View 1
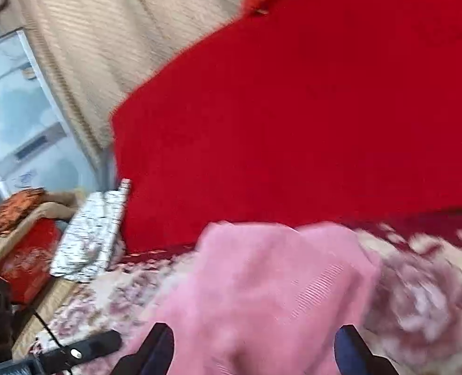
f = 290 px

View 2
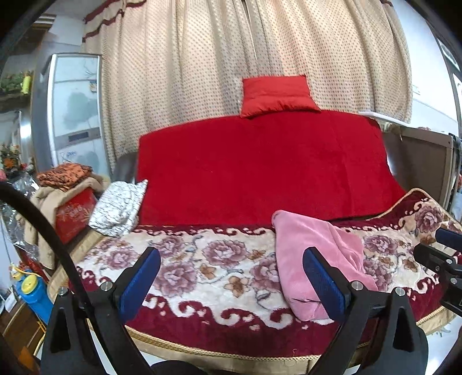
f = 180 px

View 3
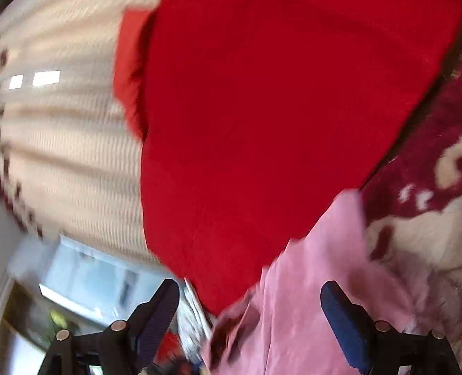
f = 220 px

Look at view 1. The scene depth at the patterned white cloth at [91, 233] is 80.4 cm.
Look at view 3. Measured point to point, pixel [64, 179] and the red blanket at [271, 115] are 124.3 cm apart.
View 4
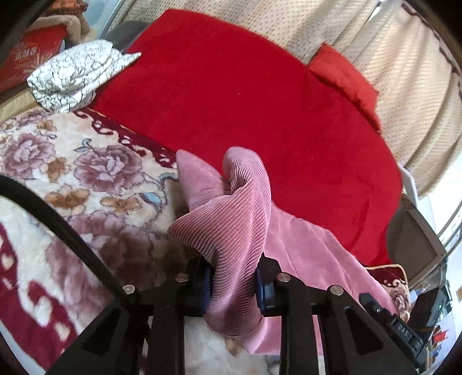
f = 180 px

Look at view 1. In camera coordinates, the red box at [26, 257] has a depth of 74.5 cm.
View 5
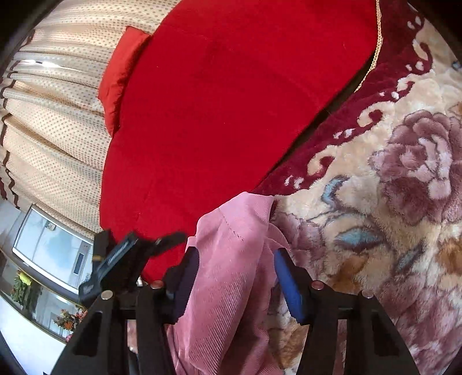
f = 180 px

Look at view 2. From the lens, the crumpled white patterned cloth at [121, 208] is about 73.1 cm away.
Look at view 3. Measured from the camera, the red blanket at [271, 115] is 29.6 cm away.
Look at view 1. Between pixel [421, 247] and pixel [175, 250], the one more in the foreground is pixel [421, 247].
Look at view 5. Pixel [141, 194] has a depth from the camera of 55.0 cm.
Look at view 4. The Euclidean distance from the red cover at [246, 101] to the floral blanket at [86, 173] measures 43.1 cm.
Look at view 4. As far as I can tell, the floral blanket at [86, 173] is 20.6 cm from the camera.
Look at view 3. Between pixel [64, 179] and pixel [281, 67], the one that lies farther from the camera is pixel [64, 179].
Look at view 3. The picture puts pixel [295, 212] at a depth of 33.8 cm.
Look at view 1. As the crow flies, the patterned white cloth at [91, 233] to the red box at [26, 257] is 25.5 cm.
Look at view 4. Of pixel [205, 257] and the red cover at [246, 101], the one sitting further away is the red cover at [246, 101].
